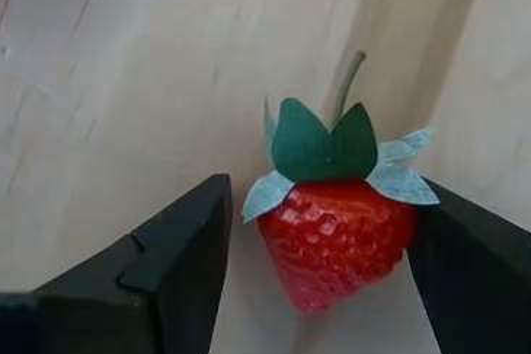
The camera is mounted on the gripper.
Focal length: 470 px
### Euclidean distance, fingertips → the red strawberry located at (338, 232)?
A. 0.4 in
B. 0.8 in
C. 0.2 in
B. 0.8 in

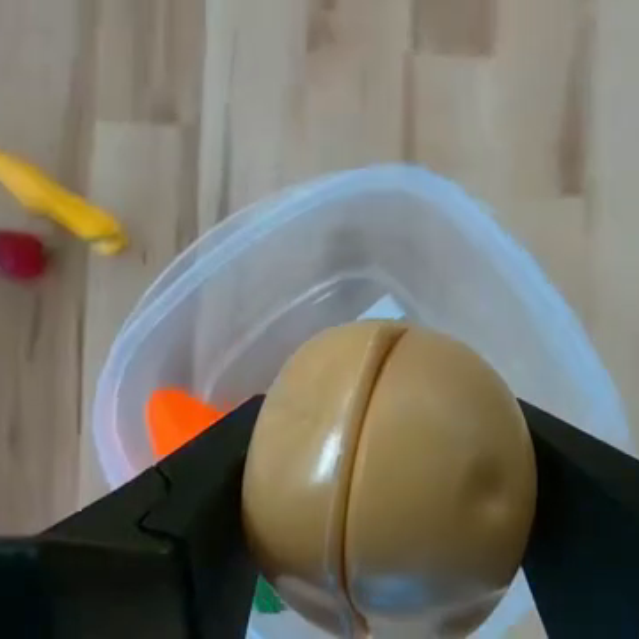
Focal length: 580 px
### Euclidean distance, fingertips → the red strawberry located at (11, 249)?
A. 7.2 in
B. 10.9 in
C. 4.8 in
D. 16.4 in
A. 7.2 in

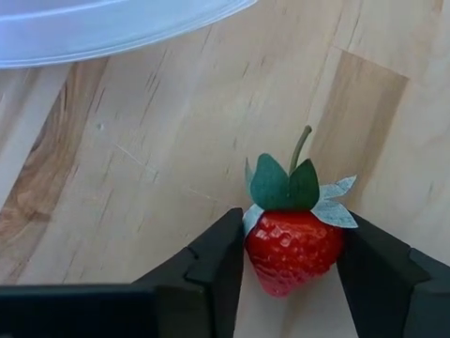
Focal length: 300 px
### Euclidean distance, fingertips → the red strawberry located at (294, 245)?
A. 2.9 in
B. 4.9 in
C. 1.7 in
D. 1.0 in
D. 1.0 in

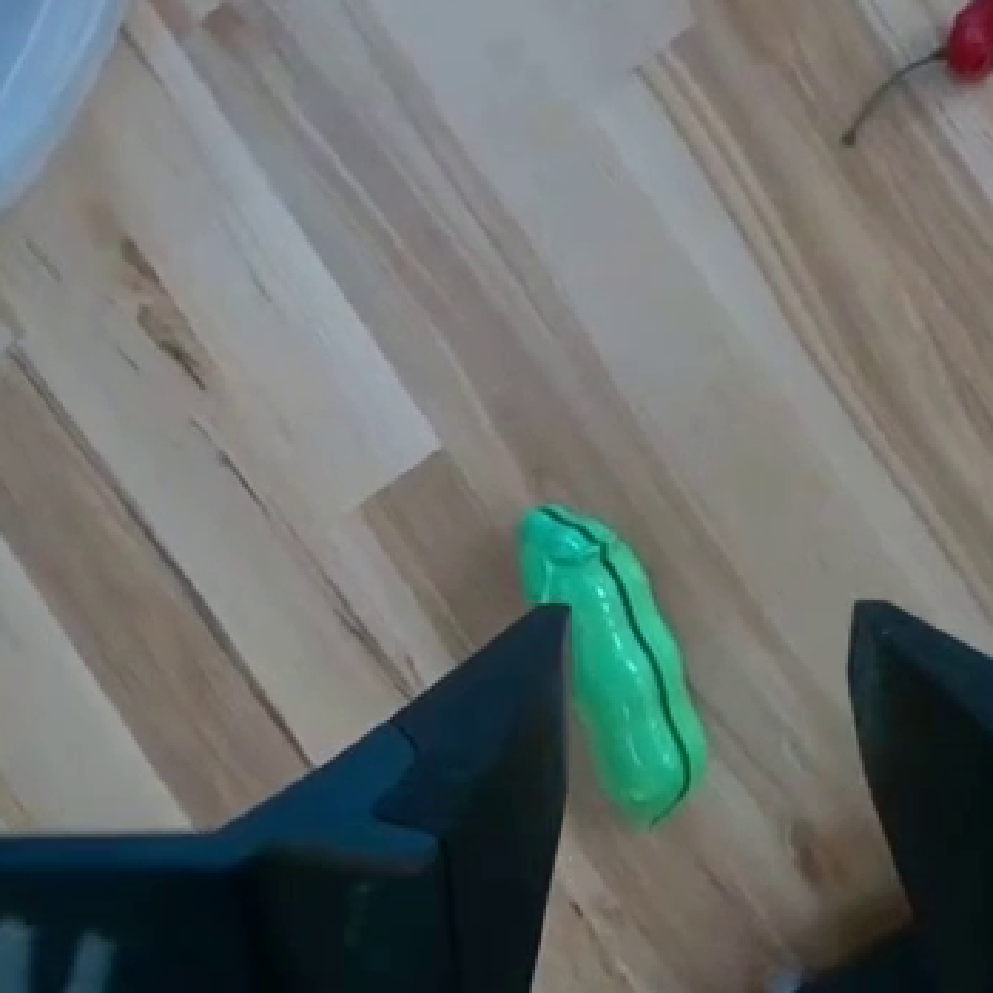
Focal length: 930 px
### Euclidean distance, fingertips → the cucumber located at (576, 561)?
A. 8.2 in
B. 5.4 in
B. 5.4 in

